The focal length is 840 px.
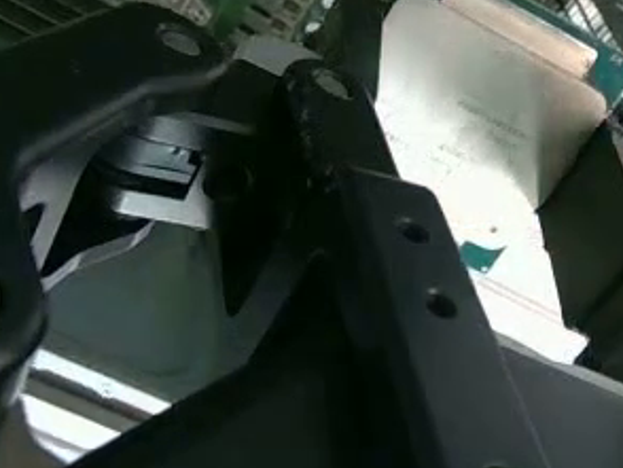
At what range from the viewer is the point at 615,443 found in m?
0.083

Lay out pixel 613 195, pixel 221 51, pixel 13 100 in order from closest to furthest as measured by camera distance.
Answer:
1. pixel 13 100
2. pixel 221 51
3. pixel 613 195

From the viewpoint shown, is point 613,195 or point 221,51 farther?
point 613,195

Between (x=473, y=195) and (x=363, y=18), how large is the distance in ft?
0.129

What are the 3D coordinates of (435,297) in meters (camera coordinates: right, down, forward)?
(0.012, 0.006, 0.080)

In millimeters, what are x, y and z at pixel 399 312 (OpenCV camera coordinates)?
(8, 7, 75)

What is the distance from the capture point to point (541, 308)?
0.452 meters

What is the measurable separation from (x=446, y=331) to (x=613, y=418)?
24 millimetres

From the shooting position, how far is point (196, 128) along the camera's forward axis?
0.341 ft

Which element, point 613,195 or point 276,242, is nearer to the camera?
point 276,242

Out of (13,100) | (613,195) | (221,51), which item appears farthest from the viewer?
(613,195)

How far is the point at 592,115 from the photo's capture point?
140 millimetres

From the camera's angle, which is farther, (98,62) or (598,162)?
(598,162)

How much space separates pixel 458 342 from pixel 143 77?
4.7cm

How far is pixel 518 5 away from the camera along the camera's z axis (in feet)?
0.439

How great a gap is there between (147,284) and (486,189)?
201 millimetres

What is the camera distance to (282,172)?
0.343 ft

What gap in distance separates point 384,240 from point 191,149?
3.4 centimetres

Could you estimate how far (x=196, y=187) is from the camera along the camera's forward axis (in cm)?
10.9

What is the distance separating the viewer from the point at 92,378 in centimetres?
27.5

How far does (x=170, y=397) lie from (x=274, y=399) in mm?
212

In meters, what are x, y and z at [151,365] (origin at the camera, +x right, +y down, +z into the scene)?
(-0.051, 0.042, 0.288)

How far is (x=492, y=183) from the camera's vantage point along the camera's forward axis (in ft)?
0.488
